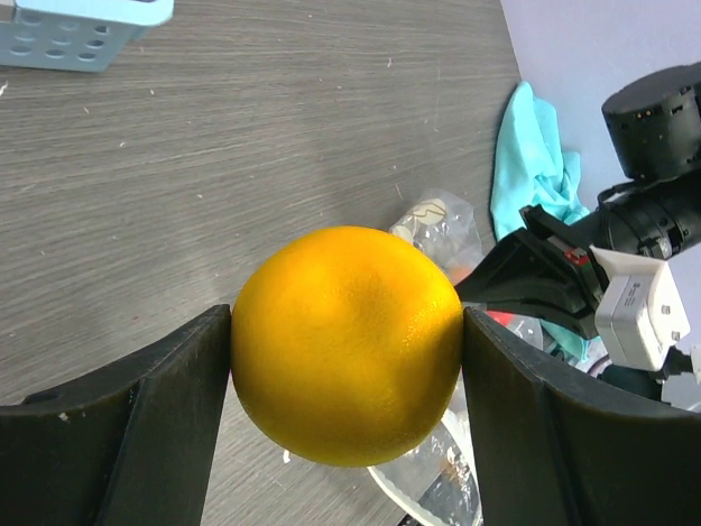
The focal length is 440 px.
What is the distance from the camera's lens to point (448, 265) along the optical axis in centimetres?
41.1

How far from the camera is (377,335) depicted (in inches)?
4.72

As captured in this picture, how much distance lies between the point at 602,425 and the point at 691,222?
1.003ft

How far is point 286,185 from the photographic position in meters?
0.341

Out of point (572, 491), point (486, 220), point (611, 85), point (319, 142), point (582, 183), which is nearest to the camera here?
point (572, 491)

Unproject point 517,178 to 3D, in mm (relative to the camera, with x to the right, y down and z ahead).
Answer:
(212, -107, 557)

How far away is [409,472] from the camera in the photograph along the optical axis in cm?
38.7

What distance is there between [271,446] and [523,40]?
0.709 meters

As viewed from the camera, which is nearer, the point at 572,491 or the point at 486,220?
the point at 572,491

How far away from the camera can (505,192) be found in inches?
21.72

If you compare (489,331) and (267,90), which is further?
(267,90)

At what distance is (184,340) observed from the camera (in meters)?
0.109

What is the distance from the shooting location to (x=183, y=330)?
11.8cm

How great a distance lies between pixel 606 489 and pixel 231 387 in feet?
0.835

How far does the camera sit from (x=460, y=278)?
0.418 meters

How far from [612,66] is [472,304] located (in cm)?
52.2

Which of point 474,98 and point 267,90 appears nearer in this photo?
point 267,90

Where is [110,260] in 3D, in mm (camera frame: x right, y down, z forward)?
(-136, -1, 248)

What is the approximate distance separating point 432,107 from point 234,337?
43.6cm

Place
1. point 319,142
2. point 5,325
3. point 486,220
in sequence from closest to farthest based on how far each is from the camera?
1. point 5,325
2. point 319,142
3. point 486,220

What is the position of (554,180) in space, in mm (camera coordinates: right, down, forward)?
(303, -123, 649)

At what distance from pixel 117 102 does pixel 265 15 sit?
0.500 feet

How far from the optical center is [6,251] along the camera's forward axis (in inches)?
8.50
